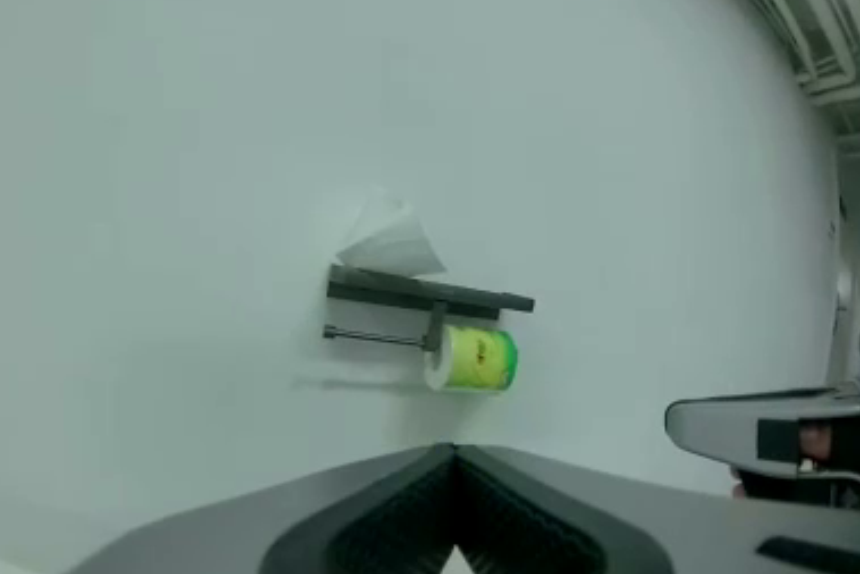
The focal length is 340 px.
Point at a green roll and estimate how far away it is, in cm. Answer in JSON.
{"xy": [475, 361], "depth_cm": 44.3}
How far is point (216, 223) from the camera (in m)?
0.415
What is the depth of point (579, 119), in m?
0.612
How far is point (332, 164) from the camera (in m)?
0.464
